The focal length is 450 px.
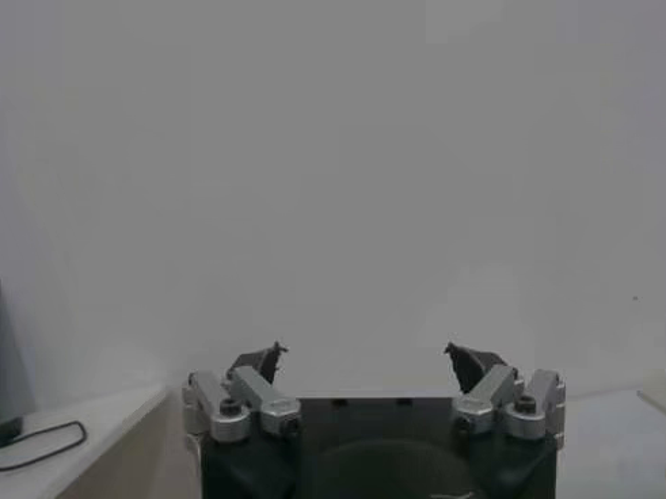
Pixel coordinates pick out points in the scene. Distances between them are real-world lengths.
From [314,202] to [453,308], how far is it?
254 mm

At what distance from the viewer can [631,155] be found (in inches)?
23.42

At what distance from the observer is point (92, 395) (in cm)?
72.5

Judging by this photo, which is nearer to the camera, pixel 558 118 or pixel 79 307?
pixel 558 118

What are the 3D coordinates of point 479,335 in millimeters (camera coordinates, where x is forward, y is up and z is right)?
(649, -126, 215)

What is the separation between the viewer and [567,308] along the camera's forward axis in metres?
0.631

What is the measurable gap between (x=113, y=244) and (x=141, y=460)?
358 millimetres

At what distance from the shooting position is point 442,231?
63.2 cm

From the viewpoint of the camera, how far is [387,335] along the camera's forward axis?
66.2cm

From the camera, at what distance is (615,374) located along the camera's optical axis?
25.12 inches

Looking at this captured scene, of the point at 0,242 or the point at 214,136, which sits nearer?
the point at 214,136

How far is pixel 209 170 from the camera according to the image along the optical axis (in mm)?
655

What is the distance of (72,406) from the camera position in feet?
2.332

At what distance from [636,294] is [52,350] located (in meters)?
0.897

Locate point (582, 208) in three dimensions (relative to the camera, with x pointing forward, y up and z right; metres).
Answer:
(0.610, 0.057, 0.347)

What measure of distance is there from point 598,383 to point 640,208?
25.8 centimetres

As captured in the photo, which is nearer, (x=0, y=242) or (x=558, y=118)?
(x=558, y=118)

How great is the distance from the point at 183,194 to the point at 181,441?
39.7 cm

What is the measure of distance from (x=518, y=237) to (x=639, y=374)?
0.890 ft

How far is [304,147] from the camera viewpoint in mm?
635

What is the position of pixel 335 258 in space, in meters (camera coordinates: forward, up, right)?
(0.653, -0.013, 0.005)
